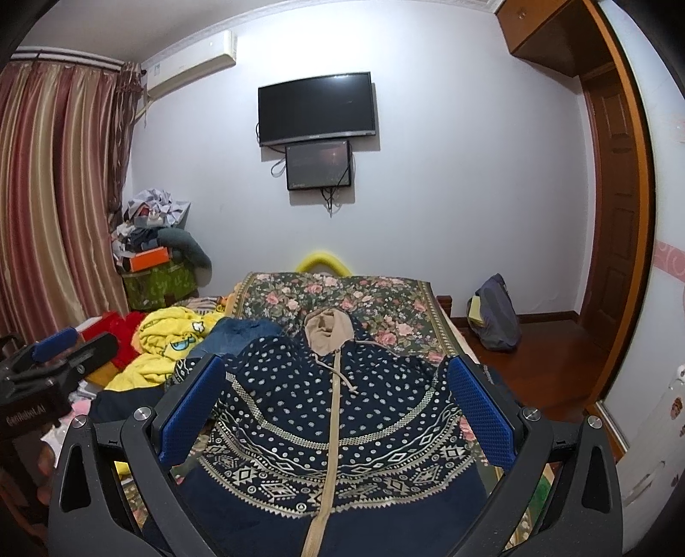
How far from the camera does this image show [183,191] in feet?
5.523

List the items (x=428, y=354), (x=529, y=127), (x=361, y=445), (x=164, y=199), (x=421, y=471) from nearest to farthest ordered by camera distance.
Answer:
(x=421, y=471)
(x=361, y=445)
(x=428, y=354)
(x=529, y=127)
(x=164, y=199)

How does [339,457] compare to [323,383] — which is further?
[323,383]

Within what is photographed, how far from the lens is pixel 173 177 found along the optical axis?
5.438ft

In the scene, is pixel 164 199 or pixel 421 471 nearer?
pixel 421 471

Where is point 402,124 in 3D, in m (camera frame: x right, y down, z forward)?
(0.412, -0.958, 1.353)

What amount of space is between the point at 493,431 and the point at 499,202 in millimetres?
1767

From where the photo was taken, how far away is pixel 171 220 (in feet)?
5.222

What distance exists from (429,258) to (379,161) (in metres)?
0.679

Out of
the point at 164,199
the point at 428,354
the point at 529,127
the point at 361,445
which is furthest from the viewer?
the point at 164,199

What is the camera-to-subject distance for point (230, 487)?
0.791ft

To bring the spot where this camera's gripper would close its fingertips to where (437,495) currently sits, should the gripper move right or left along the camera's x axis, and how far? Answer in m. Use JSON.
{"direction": "right", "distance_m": 0.126}

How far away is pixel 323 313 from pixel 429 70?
63.94 inches

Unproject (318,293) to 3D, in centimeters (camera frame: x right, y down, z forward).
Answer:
(-5.6, 3.9, 94.0)

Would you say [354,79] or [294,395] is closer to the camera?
[294,395]

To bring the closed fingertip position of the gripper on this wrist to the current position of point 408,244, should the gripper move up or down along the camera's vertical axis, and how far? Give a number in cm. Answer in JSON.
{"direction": "up", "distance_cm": 27.6}

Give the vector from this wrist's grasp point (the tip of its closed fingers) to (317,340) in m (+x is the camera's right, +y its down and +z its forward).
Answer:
(-0.046, 0.120, 0.576)

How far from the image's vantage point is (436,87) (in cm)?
122.9

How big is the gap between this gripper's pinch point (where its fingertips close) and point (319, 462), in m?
0.287

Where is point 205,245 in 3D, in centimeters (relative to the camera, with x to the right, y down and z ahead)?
(-96.4, -27.7, 179.8)

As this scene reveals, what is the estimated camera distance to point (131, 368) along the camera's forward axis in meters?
0.523

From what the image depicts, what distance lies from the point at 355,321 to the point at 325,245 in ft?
3.336

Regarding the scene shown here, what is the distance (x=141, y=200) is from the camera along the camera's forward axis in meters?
1.480

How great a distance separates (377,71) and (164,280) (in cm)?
193.2

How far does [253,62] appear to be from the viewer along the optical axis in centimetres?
130.2

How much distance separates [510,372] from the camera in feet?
3.842

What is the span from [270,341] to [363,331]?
0.252 m
